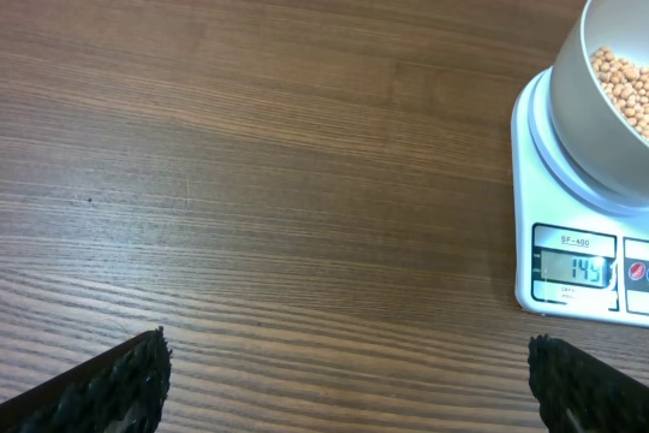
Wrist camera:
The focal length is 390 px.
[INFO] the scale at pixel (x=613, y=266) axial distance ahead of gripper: 0.166m.
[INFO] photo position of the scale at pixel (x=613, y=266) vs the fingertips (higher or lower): Higher.
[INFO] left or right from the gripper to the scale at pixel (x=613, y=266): Right.
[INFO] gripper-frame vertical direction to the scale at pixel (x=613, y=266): Down.
